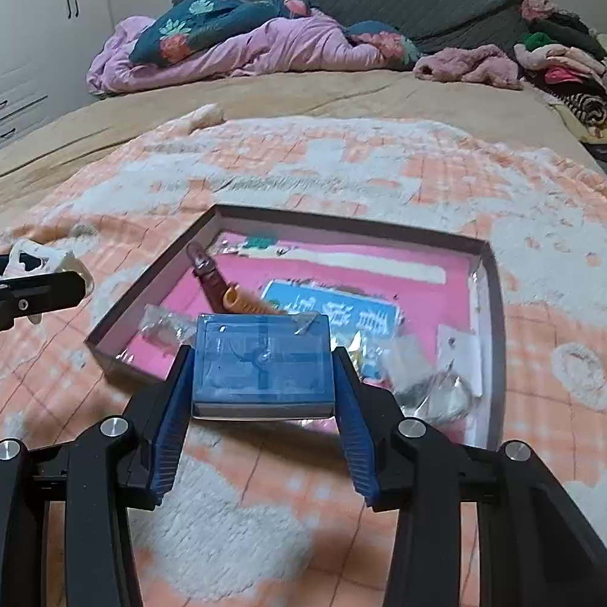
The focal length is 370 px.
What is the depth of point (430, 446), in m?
0.066
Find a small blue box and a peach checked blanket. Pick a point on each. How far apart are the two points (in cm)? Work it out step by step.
Small blue box: pixel (257, 365), depth ≈ 10.6 cm
Peach checked blanket: pixel (264, 550), depth ≈ 17.5 cm
Offset in the image plane ≈ 14.2 cm
Depth offset = 17.5 - 10.6 = 6.9 cm
Straight-line distance = √(offset in the image plane² + depth offset²) = √(14.2² + 6.9²) = 15.8 cm
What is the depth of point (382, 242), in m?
0.364
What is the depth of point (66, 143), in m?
0.967
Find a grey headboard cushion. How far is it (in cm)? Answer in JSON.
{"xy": [441, 3], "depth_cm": 137.3}
